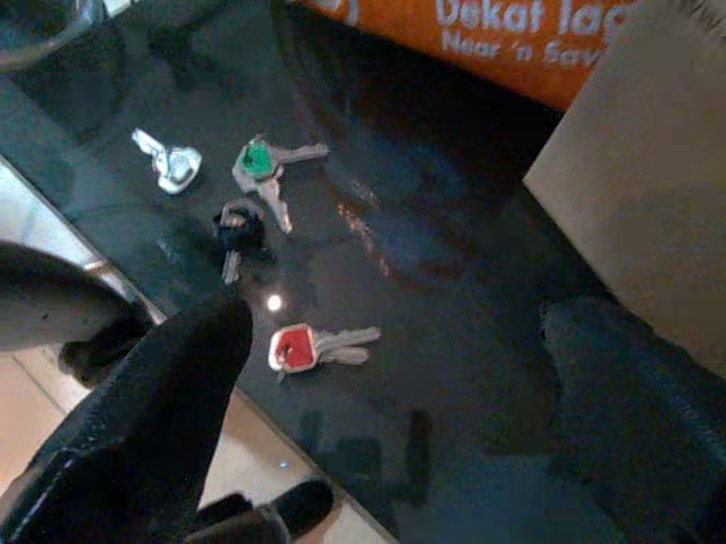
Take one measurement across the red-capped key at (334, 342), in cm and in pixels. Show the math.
True span ≈ 5.5 cm
Opposite edges: (268, 356), (381, 333)
Apparent span = √((381 - 268)² + (356 - 333)²) = 115 px
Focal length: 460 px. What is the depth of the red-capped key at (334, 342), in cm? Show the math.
Depth = focal length × true span / apparent span = 460 × 5.5 / 115 = 22.0 cm
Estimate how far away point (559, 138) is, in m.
0.218
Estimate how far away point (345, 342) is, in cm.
22.2
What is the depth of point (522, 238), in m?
0.243
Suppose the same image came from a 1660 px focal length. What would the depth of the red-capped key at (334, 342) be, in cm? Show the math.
Depth = focal length × true span / apparent span = 1660 × 5.5 / 115 = 79.4 cm
